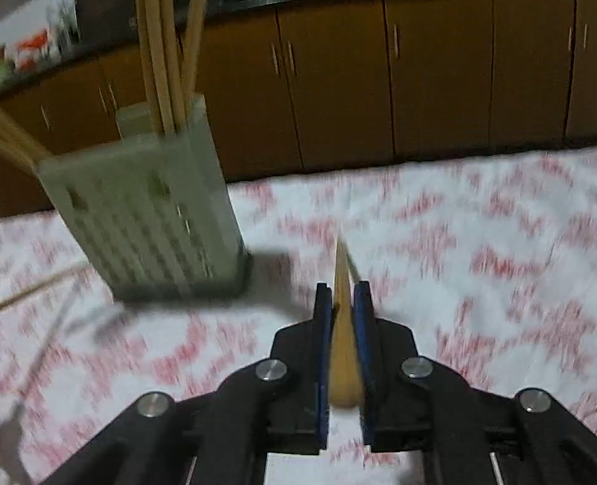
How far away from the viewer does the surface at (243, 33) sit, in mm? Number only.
1209

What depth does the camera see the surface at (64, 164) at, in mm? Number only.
219

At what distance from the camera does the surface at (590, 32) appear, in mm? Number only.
1031

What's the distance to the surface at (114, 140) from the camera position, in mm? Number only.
1510

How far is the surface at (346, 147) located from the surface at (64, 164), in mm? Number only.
1358

